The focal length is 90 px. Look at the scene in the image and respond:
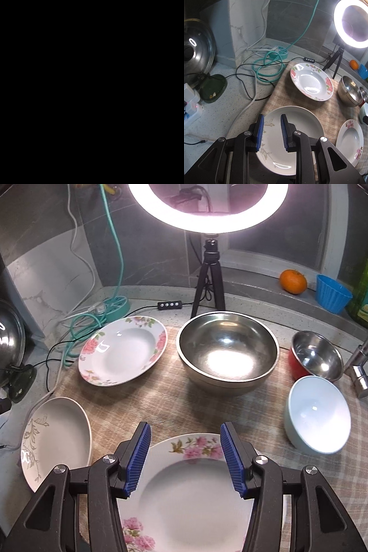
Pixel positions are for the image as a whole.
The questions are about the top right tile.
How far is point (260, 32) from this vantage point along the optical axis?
412 millimetres

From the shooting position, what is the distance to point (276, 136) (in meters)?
0.20

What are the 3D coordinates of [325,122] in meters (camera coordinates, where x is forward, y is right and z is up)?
(0.241, 0.164, -0.097)

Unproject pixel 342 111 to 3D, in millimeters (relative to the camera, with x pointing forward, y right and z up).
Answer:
(270, 269, -75)

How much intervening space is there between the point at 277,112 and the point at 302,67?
21.7cm

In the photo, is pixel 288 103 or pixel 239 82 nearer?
pixel 288 103

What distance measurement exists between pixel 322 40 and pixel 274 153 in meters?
0.56

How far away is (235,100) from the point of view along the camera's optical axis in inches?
10.86

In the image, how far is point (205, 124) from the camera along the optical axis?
0.670ft

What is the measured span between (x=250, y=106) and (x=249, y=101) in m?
0.02

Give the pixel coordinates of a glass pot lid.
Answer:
(186, 52)

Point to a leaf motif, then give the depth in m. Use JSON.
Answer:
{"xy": [268, 123], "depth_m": 0.210}

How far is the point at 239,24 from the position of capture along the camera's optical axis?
0.807 ft

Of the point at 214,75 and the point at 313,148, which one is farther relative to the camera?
the point at 214,75

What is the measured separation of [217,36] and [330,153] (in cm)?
47.0

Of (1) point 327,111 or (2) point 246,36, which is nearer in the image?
(1) point 327,111

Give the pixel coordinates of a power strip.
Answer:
(191,113)

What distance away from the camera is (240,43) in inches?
12.42

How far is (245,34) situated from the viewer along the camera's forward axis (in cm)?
31.0

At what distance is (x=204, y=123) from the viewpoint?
0.20 meters
